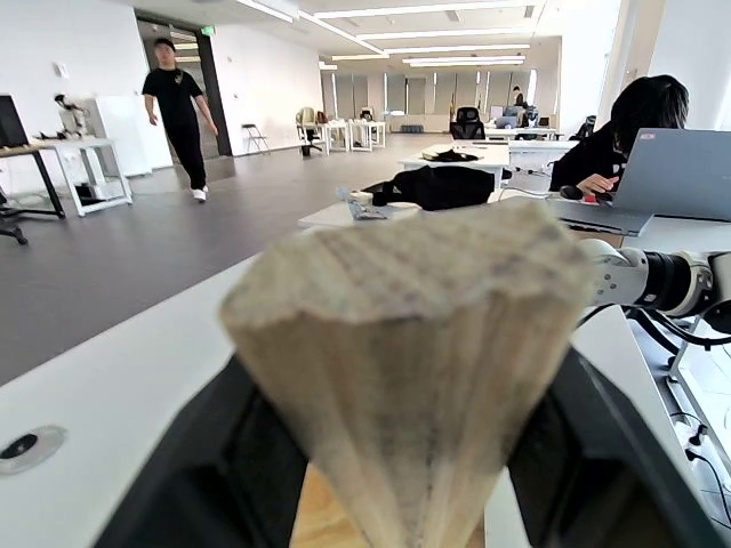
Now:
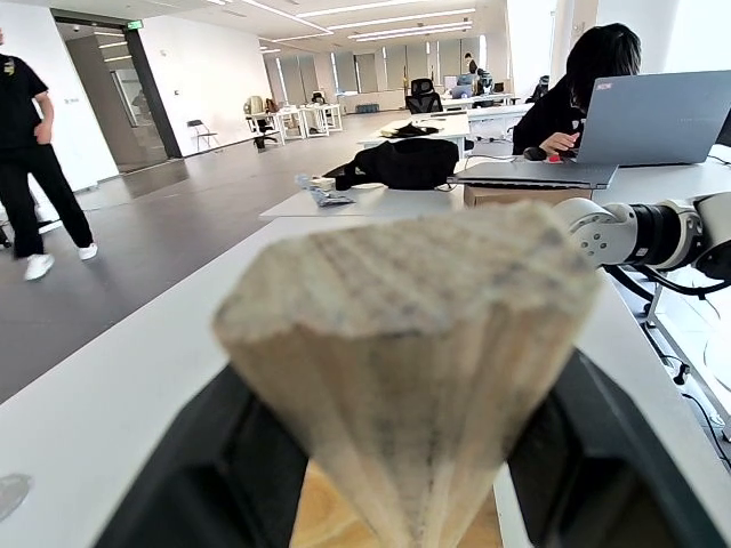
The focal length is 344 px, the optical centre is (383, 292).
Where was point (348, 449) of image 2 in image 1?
on the gripper
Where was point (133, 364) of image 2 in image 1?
[168, 343]
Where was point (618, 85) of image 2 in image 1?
[662, 136]
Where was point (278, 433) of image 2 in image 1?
on the gripper
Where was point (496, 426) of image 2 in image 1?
on the gripper
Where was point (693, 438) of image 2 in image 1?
hidden
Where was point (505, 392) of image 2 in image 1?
on the gripper
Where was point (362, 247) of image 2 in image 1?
moved
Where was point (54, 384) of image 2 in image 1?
[98, 350]
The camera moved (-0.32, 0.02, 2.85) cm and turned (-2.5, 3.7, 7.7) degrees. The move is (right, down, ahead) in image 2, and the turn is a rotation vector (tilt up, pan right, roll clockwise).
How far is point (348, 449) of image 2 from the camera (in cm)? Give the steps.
In image 1: it moves with the camera, so can't triangulate
Depth ≈ 6.9 cm
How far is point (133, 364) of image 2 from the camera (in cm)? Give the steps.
In image 1: (168, 343)
Lens distortion: small
Without the rotation = (168, 343) rotated by (2.5, -3.7, -7.7) degrees = (146, 360)
Shift in x = 146 - 133 = 13 px
Pixels from centre = 146 - 383 = -237 px
Depth = (focal length * move right - pixels from centre * move ahead) / shift = (344 * (-0.32) - (-237) * 2.85) / 13 = (-110.08 - (-675.45)) / 13 = 565.37 / 13 = 43.5 cm
